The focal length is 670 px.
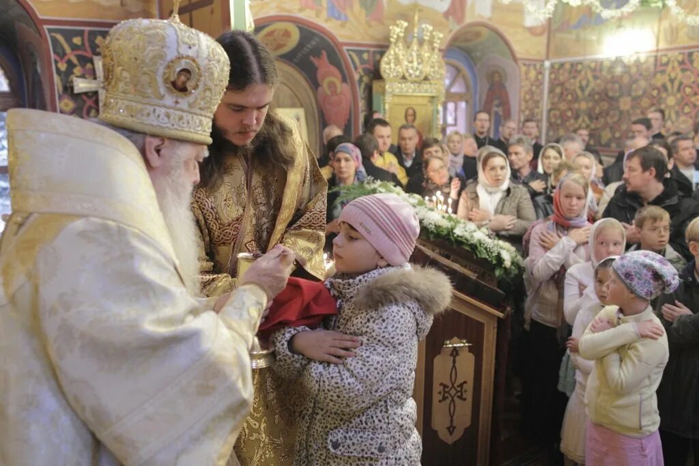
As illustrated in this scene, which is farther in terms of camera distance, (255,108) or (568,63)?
(568,63)

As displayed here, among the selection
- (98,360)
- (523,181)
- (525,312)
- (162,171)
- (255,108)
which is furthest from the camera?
(523,181)

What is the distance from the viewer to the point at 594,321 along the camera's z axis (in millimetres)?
3146

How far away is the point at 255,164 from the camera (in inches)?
96.3

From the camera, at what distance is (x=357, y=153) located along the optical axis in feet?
17.7

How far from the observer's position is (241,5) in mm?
6066

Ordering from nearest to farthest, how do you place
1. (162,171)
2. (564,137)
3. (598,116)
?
(162,171) < (564,137) < (598,116)

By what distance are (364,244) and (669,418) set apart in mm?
2302

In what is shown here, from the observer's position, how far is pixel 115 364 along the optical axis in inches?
51.3

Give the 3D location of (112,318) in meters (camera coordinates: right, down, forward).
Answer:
(-0.45, 0.16, 1.28)

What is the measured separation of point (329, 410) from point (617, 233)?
232cm

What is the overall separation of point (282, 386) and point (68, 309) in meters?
1.03

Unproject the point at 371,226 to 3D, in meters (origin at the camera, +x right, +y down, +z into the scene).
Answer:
(0.07, -0.02, 2.02)

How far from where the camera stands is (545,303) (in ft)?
14.0

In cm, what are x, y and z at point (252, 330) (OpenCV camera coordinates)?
(-22, 22, 154)

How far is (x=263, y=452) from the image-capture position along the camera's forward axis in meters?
2.19

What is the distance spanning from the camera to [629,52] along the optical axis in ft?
42.0

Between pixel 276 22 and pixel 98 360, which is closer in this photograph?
pixel 98 360

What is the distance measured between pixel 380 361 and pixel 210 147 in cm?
97

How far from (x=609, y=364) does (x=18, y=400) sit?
242cm

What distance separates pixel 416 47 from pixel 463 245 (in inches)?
313

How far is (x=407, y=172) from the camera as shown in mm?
7766

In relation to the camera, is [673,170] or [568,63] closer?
[673,170]
